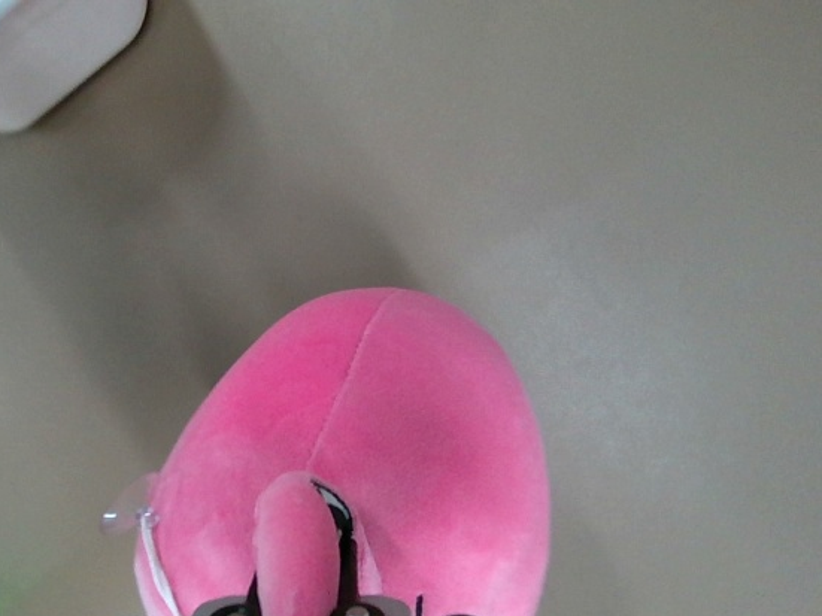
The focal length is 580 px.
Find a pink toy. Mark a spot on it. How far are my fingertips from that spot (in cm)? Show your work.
Where the fingertips would meet: pixel (310, 570), depth: about 16.4 cm
Pink toy: pixel (376, 394), depth: about 19.6 cm
Forward = object depth - fingertip depth = 19.6 - 16.4 = 3.2 cm
Right of the fingertips: about 2.0 cm
Down from the fingertips: about -4.8 cm
Straight-line distance = sqrt(forward^2 + right^2 + down^2) = sqrt(3.2^2 + 2.0^2 + (-4.8)^2) = 6.1 cm
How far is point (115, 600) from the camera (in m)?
0.542
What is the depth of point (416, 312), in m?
0.218
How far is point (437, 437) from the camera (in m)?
0.194
